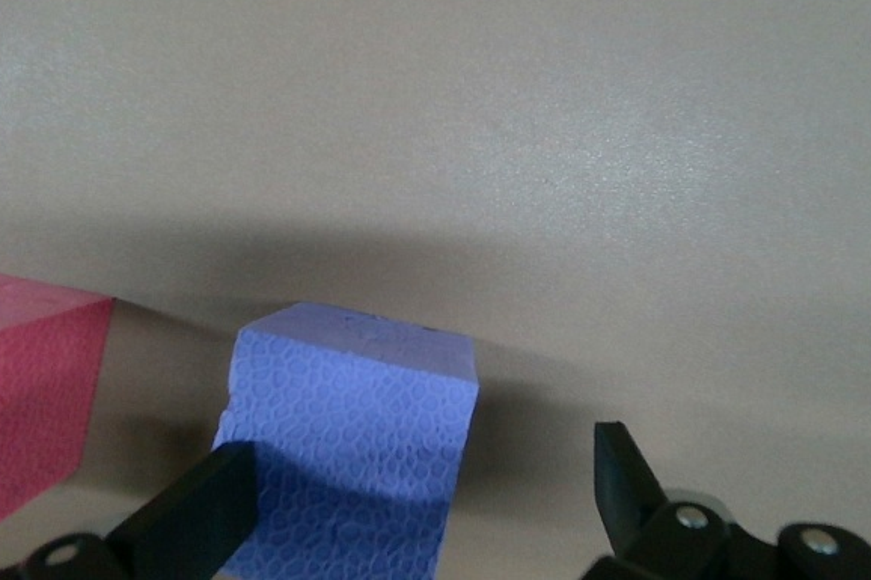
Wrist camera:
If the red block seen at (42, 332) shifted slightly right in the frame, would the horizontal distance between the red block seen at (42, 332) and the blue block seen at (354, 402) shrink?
yes
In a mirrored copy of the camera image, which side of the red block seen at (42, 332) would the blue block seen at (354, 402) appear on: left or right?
left
